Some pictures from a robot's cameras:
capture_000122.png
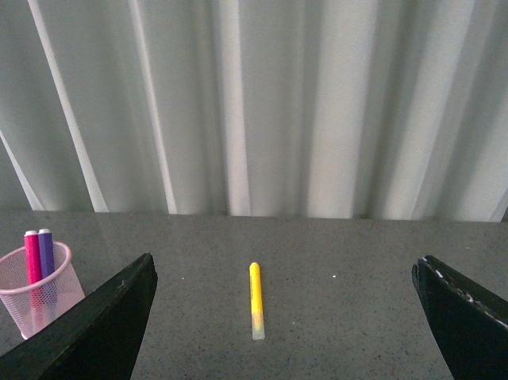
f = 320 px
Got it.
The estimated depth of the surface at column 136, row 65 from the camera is 55.0 cm.
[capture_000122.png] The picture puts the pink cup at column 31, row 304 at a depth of 36.8 cm.
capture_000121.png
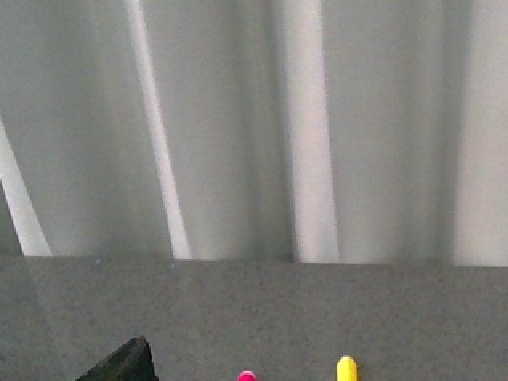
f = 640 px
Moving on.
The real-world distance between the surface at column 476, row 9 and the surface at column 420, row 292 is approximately 26.1 cm.
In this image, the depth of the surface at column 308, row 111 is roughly 57.3 cm.
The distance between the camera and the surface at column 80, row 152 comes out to 68.2 cm.
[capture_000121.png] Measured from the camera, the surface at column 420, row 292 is 58.9 cm away.
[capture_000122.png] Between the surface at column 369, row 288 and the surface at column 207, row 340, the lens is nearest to the surface at column 207, row 340.
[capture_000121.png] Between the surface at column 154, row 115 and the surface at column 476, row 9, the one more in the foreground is the surface at column 476, row 9.
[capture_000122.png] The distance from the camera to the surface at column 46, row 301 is 37.7 cm.
